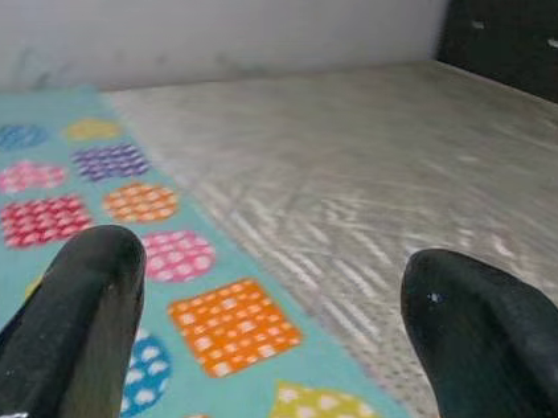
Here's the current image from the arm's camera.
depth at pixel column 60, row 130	106 centimeters.
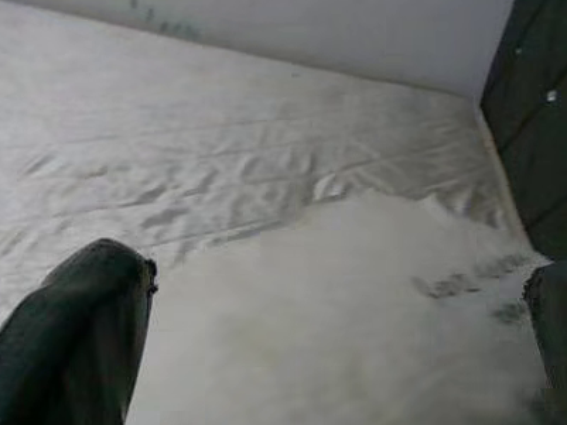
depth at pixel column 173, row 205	75 centimeters.
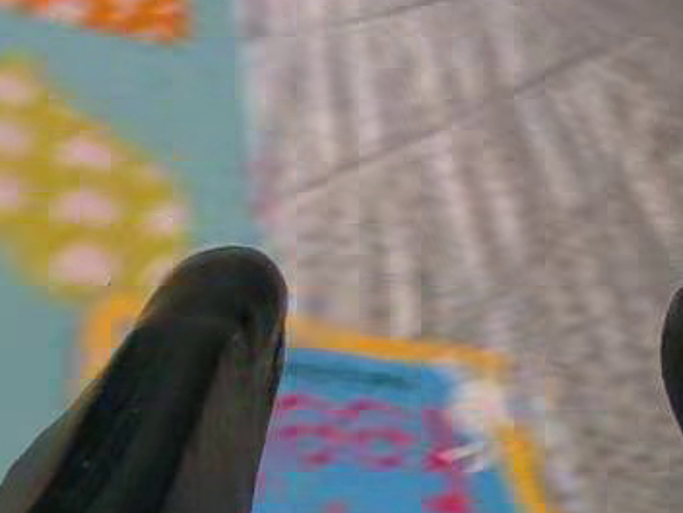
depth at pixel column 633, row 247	41 centimeters.
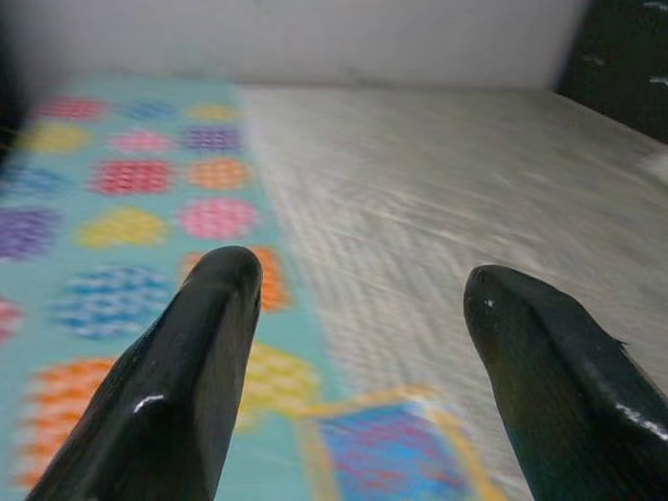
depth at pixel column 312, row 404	44 centimeters.
